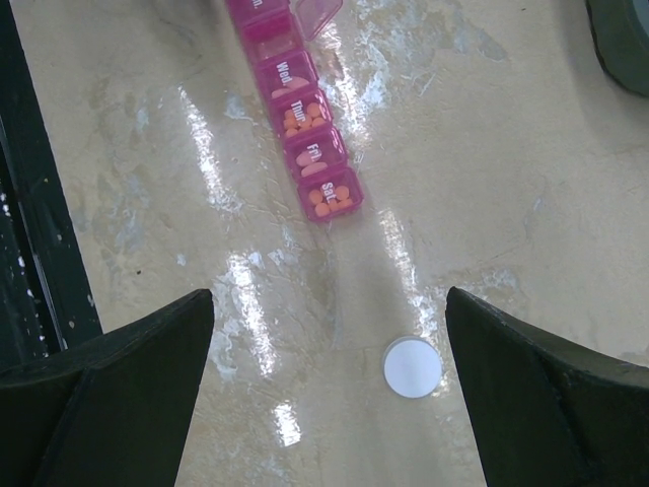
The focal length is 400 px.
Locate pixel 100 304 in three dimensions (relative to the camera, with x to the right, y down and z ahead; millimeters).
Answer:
(-168, 40, 287)

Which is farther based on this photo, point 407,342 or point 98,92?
point 98,92

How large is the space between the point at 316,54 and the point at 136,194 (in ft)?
0.545

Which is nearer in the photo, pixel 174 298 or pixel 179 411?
pixel 179 411

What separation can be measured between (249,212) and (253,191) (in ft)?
0.051

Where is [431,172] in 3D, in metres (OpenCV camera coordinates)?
(0.070, -0.054, 0.281)

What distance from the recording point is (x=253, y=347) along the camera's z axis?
0.281m

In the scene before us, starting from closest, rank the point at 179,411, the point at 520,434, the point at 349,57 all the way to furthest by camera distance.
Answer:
the point at 520,434
the point at 179,411
the point at 349,57

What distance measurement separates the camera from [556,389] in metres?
0.075

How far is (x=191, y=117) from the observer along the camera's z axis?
0.950 feet

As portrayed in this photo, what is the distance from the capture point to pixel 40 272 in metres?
0.291

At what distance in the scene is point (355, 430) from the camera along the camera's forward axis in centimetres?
27.6

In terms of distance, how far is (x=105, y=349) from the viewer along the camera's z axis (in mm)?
89

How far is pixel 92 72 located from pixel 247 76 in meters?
0.117

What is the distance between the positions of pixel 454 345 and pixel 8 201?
12.91 inches

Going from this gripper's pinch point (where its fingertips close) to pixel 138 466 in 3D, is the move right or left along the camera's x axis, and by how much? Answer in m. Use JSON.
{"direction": "left", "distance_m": 0.044}

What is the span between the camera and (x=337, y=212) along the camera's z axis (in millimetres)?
269

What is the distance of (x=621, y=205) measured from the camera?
274mm

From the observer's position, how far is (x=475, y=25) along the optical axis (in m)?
0.283

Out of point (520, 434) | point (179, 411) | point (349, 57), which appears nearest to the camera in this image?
point (520, 434)

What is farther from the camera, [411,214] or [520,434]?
[411,214]

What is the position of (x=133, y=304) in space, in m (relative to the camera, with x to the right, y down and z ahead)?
(-0.144, 0.040, 0.286)

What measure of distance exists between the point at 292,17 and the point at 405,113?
103 mm

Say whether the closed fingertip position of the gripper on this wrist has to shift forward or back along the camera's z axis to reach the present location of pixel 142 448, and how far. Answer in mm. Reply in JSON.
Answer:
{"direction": "back", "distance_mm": 55}

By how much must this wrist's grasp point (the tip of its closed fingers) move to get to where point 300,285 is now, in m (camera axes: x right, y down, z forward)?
(-0.021, 0.007, 0.132)

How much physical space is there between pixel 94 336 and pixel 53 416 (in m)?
0.261

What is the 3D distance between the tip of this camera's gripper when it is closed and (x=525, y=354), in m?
0.077
